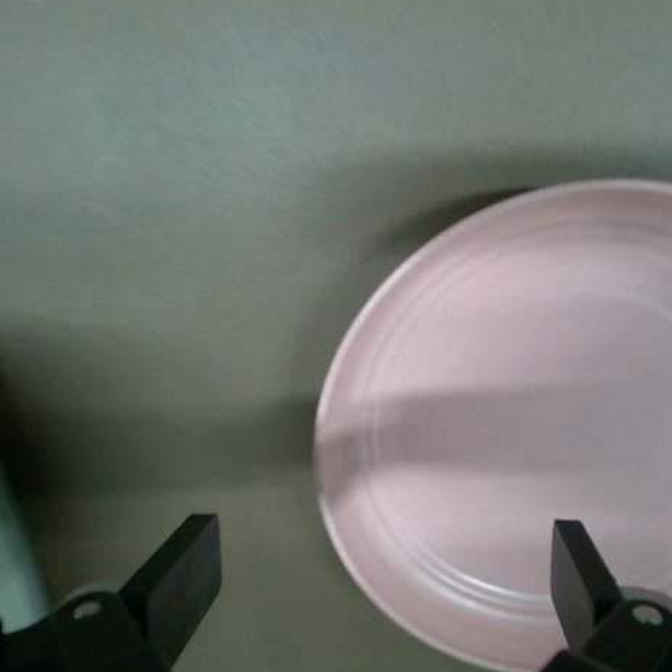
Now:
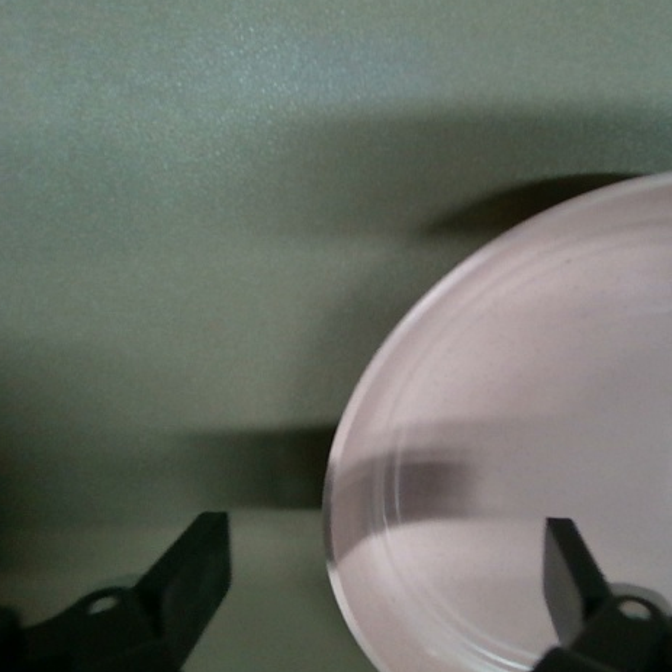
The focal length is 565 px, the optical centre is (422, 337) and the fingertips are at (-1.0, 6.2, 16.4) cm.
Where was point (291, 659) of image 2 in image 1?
[297, 596]
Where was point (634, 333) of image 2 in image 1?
[558, 311]
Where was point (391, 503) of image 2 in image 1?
[372, 457]
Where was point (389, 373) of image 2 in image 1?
[361, 348]
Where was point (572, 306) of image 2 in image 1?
[507, 291]
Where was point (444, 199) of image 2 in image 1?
[405, 210]
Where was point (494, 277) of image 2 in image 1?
[442, 268]
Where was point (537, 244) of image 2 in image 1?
[474, 241]
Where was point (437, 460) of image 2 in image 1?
[408, 419]
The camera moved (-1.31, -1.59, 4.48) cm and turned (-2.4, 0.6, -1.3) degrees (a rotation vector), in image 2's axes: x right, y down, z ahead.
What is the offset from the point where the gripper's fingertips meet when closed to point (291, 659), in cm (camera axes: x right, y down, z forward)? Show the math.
Same point in image 1: (297, 596)
Lens distortion: small
Without the rotation = (297, 596) rotated by (2.4, -0.6, 1.3) degrees = (288, 566)
Shift in y = 566 - 659 = -93 px
Pixels from centre = 566 - 337 = 229 px
Depth = (focal length * move down - pixels from centre * move ahead) / shift = (565 * (-1.59) - 229 * 4.48) / (-93) = (-898.35 - 1025.92) / (-93) = -1924.27 / (-93) = 20.7 cm
Right of the camera ≈ -4.9 cm
Down from the camera ≈ 11.9 cm
Offset = (right, down, depth) - fingertips = (-4.9, 11.9, 20.7) - (-1.0, 6.2, 16.4) = (-3.9, 5.7, 4.3) cm
Would closing now pinch that exact spot? no
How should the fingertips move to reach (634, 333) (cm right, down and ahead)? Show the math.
Same point in image 1: (558, 311)
Lens distortion: small
Without the rotation = (558, 311) rotated by (2.4, -0.6, 1.3) degrees = (553, 290)
Shift in x = 553 - 634 = -81 px
Pixels from centre = 553 - 422 = 131 px
Depth = (focal length * move right - pixels from centre * move ahead) / shift = (565 * (-1.31) - 131 * 4.48) / (-81) = (-740.15 - 586.88) / (-81) = -1327.03 / (-81) = 16.4 cm
Right of the camera = (x - centre x) * depth / focal length = (634 - 422) * 16.4 / 565 = 6.2 cm
Down from the camera = (y - centre y) * depth / focal length = (333 - 337) * 16.4 / 565 = -0.1 cm
Offset = (right, down, depth) - fingertips = (6.2, -0.1, 16.4) - (-1.0, 6.2, 16.4) = (7.2, -6.3, 0.0) cm
Would closing now pinch that exact spot? no
